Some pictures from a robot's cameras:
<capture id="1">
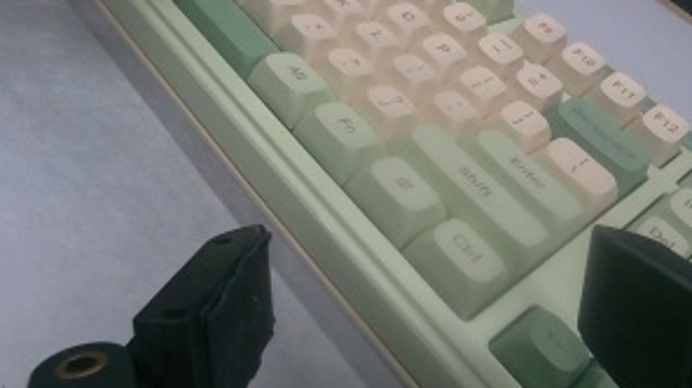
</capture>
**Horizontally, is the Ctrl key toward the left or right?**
Right.

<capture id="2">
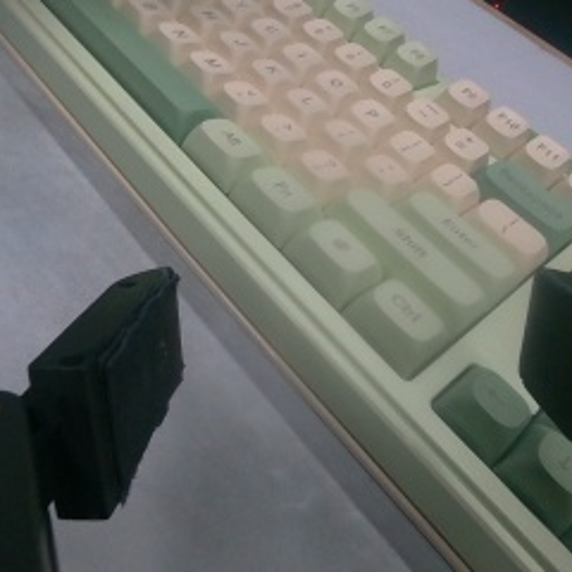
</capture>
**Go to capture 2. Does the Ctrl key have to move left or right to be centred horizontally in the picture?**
Left.

